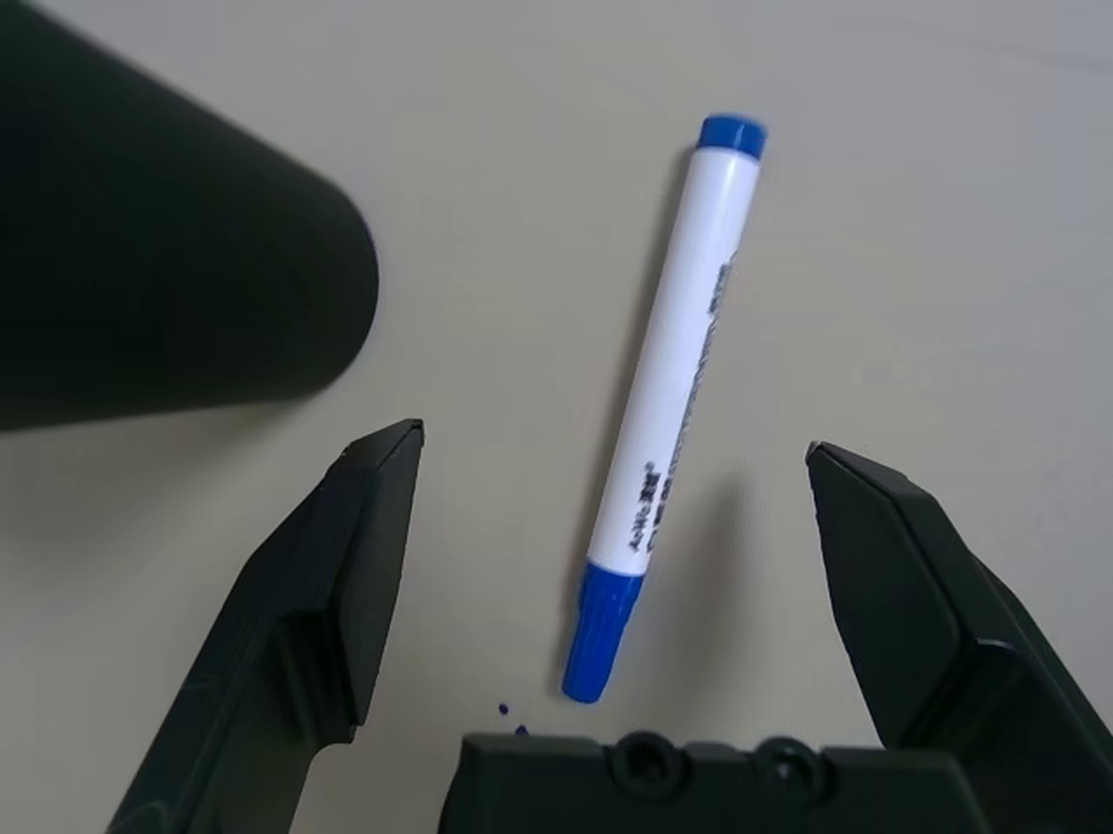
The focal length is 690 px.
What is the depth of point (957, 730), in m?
0.080
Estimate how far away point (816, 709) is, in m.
0.150
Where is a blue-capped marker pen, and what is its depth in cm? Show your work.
Pixel: (720, 183)
Edges: (584, 700), (737, 117)
Size in the image = sqrt((737 - 584)^2 + (700 - 117)^2) = 603 px
Actual size ≈ 13.2 cm
Distance = focal length * actual size / size in the image = 690 * 13.2 / 603 = 15.1 cm
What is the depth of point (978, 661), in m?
0.075
